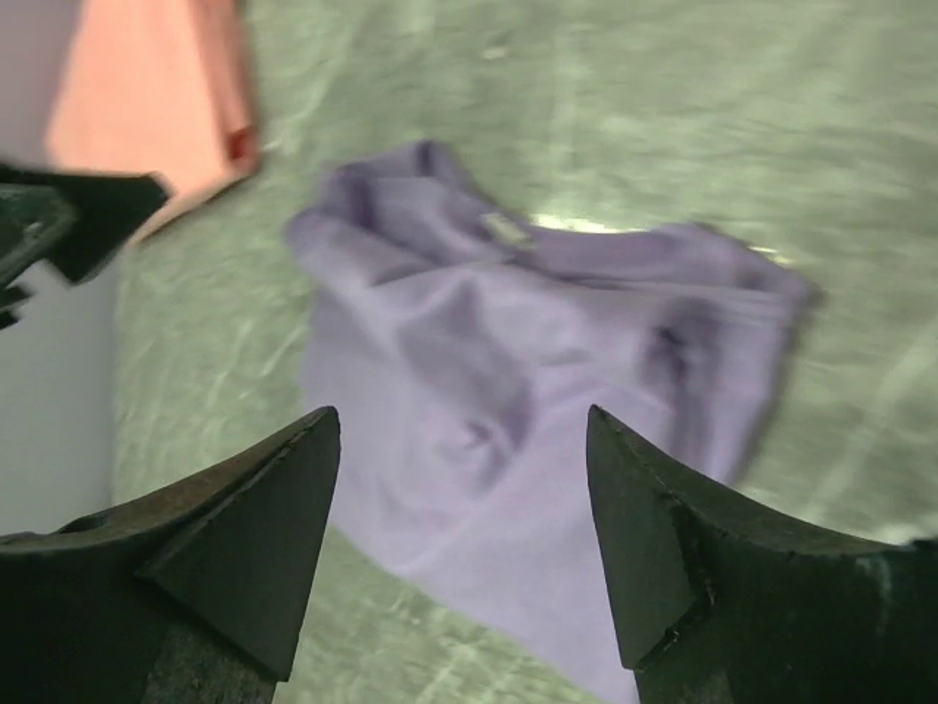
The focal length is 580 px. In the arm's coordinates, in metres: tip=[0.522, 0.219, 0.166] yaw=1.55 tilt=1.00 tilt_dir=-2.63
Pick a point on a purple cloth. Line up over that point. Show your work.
Purple cloth: at (474, 329)
Spot straight below the gripper: (651, 378)
Offset right in the image ≈ -0.104 m
Offset up in the image ≈ 0.018 m
Image right, in the arm's axes = (cos(yaw), sin(yaw)) = (cos(1.55), sin(1.55)) = (0.021, 1.000)
Image up, in the arm's axes = (-sin(yaw), cos(yaw)) = (-1.000, 0.021)
Move = offset right * image right + offset up * image up = -0.104 * (0.021, 1.000) + 0.018 * (-1.000, 0.021) = (-0.020, -0.104) m
New position = tip + move = (0.522, 0.219) + (-0.020, -0.104) = (0.502, 0.115) m
Length of the move = sqrt((-0.020)^2 + (-0.104)^2) = 0.106 m
Already lined up (within 0.02 m)? 0.106 >= 0.02, so no
